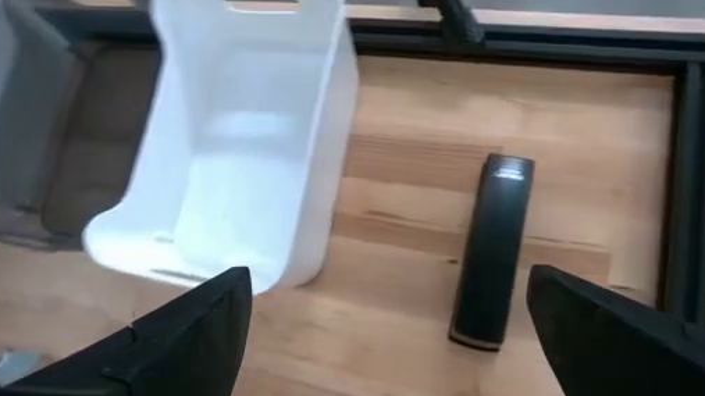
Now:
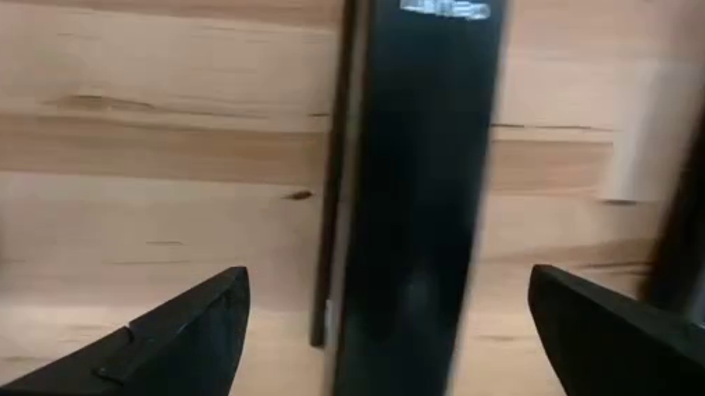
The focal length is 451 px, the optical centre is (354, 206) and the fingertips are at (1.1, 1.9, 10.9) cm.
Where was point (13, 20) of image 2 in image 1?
[360, 183]
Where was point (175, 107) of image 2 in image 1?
[408, 218]
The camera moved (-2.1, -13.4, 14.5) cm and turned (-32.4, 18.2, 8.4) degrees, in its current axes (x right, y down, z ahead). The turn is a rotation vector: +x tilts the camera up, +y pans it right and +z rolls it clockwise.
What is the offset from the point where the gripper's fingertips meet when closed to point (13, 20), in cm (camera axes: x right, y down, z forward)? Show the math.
Same point in image 1: (360, 183)
Lens distortion: small
Corrected for the turn = (360, 183) rotated by (32.4, -18.2, -8.4) degrees = (165, -114)
Disparity in x = 165 − 13 = 152 px
Pixels from centre = 165 − 354 = -189 px
Depth = (focal length × move right − pixels from centre × move ahead) / disparity = (451 × (-2.1) − (-189) × 14.5) / 152 = (-947.1 − (-2740.5)) / 152 = 1793.4 / 152 = 11.8 cm
Right of the camera ≈ -9.1 cm
Down from the camera ≈ -5.0 cm
From the fingertips = (right, down, depth) − fingertips = (-9.1, -5.0, 11.8) − (1.1, 1.9, 10.9) = (-10.2, -6.9, 0.9) cm
If I closed now, would that point be between the fingertips? no
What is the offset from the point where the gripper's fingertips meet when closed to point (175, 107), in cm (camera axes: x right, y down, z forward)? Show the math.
Same point in image 1: (408, 218)
Lens distortion: small
Corrected for the turn = (408, 218) rotated by (32.4, -18.2, -8.4) degrees = (236, -65)
Disparity in y = -65 − 107 = -172 px
Pixels from centre = -65 − 206 = -271 px
Depth = (focal length × move down − pixels from centre × move ahead) / disparity = (451 × (-13.4) − (-271) × 14.5) / (-172) = (-6043.4 − (-3929.5)) / (-172) = -2113.9 / (-172) = 12.3 cm
Right of the camera = (x − centre x) × depth / focal length = (175 − 354) × 12.3 / 451 = -4.9 cm
Down from the camera = (y − centre y) × depth / focal length = (107 − 206) × 12.3 / 451 = -2.7 cm
From the fingertips = (right, down, depth) − fingertips = (-4.9, -2.7, 12.3) − (1.1, 1.9, 10.9) = (-6.0, -4.6, 1.4) cm
If I closed now, would that point be between the fingertips? no
